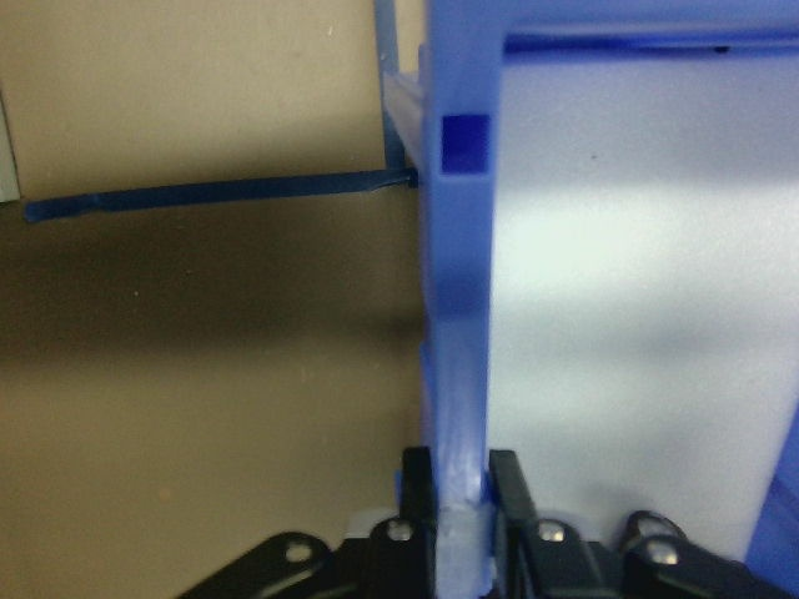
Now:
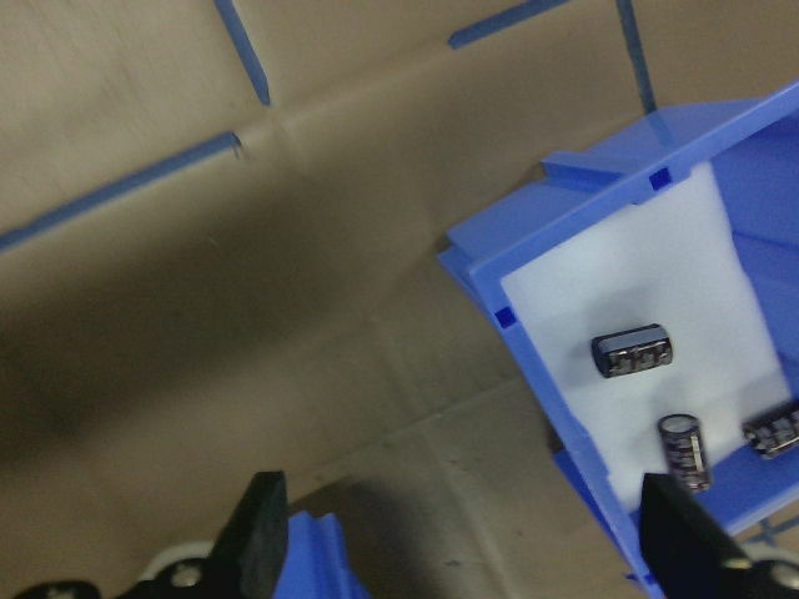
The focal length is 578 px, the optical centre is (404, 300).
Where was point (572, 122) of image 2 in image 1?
out of view
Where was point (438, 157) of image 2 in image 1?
out of view
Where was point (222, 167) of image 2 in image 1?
out of view
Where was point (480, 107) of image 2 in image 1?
out of view
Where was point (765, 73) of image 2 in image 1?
out of view
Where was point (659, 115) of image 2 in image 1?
out of view
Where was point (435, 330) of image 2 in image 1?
out of view
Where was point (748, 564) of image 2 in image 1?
on the gripper
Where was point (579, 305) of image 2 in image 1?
out of view
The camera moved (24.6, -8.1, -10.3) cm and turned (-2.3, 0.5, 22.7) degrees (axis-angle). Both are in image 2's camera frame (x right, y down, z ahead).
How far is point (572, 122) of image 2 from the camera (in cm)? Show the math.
Same point in image 1: out of view, so can't triangulate
Depth ≈ 32.4 cm
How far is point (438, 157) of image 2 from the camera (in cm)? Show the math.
Same point in image 1: out of view, so can't triangulate
Depth ≈ 31.9 cm
